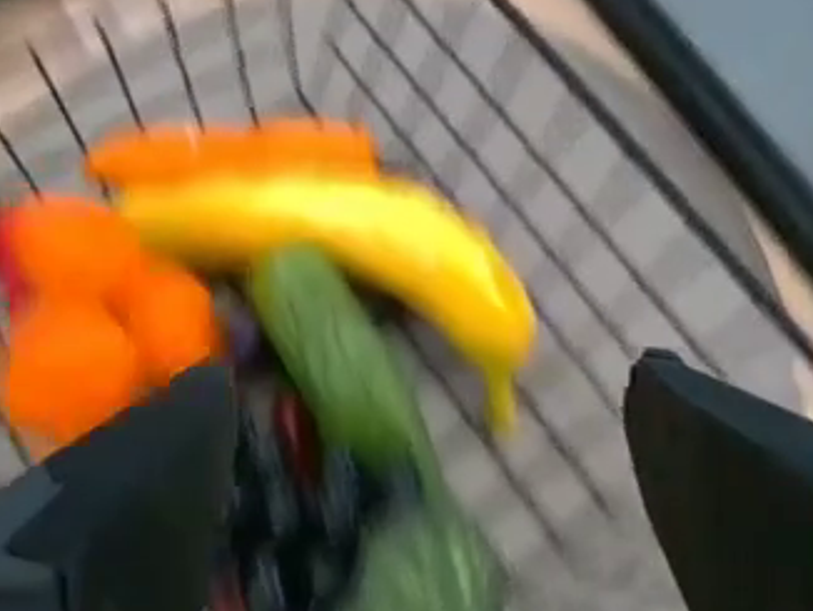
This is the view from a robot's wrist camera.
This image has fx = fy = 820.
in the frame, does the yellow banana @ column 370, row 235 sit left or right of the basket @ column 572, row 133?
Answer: left
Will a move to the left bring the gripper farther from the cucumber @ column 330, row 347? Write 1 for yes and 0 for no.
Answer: 0
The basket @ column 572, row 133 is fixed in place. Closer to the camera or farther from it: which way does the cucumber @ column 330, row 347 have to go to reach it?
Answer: farther
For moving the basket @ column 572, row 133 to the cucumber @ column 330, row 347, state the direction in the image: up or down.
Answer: down
